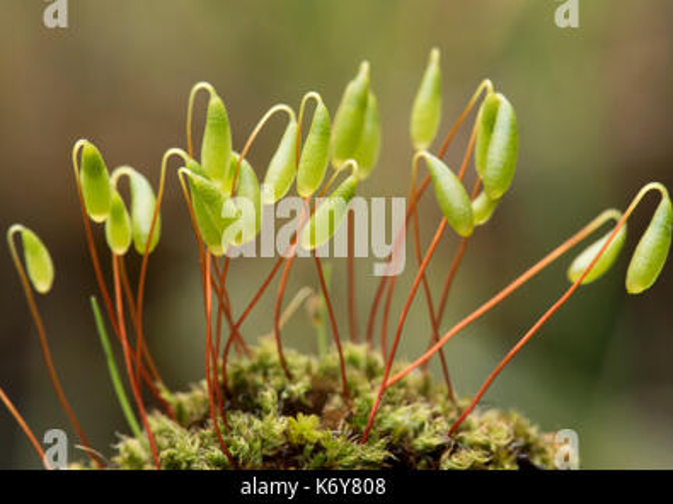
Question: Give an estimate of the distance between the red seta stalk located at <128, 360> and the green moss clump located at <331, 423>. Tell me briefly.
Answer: Roughly 0.3 in in a straight line.

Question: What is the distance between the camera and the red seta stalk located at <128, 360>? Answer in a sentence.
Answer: It's roughly 1.4 in from the lens.

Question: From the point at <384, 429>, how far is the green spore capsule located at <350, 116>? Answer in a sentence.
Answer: That's roughly 0.4 in.

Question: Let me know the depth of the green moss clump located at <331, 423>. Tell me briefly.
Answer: About 1.4 in.

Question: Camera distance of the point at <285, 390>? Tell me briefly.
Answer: Maybe 1.5 in.

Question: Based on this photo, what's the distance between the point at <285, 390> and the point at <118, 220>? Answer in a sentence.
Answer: My estimate is 0.3 in.

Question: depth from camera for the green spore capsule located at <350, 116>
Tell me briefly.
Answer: 1.4 in.

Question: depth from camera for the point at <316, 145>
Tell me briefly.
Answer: Estimated at 1.3 in.

